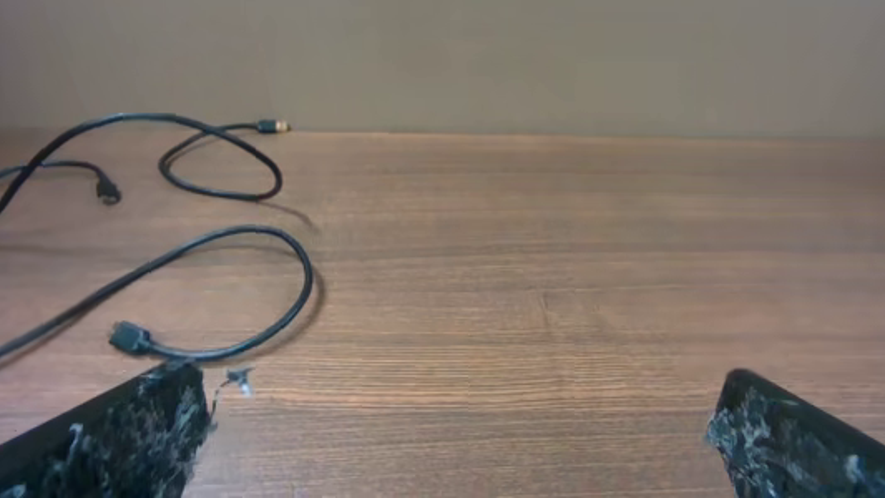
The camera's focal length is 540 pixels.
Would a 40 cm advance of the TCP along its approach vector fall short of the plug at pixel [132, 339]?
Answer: no
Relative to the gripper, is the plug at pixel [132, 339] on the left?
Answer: yes
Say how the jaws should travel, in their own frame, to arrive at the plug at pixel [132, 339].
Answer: 20.4 cm to the left, 14.5 cm down and 18.1 cm forward
